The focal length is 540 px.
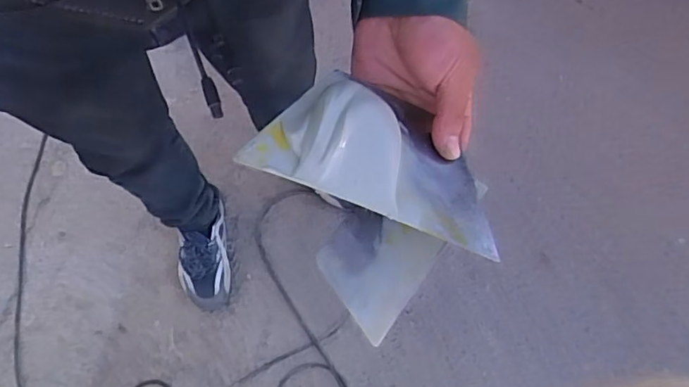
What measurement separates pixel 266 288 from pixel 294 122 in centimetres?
89.6

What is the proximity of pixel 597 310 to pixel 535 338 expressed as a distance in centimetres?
16.4

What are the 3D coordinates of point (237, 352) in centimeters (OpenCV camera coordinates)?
(-23.1, 34.3, 115.9)

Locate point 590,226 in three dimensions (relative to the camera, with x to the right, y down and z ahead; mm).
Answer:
(588, 80, 1291)

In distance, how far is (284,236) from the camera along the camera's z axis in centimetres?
123.8

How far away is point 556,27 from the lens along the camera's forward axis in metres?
1.534

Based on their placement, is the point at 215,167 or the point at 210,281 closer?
the point at 210,281

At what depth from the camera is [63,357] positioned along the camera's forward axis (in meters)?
1.132

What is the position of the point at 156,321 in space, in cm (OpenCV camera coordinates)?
(-40.8, 27.8, 116.6)

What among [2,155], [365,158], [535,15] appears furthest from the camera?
[535,15]

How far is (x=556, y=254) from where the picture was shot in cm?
126.0

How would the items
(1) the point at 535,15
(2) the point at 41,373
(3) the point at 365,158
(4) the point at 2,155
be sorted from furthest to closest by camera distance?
1. (1) the point at 535,15
2. (4) the point at 2,155
3. (2) the point at 41,373
4. (3) the point at 365,158

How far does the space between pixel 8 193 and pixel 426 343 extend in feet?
3.264

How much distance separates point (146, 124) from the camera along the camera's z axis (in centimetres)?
77.7

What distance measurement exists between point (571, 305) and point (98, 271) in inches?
41.91

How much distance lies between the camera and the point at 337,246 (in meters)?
0.398

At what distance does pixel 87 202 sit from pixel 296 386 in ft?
2.058

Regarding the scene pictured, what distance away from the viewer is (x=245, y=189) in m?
1.272

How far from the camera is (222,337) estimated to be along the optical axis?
1.168 metres

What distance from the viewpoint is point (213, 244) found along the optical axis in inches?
45.24

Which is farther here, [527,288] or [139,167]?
[527,288]

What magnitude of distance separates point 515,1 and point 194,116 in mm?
1025

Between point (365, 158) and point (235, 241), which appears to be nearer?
point (365, 158)
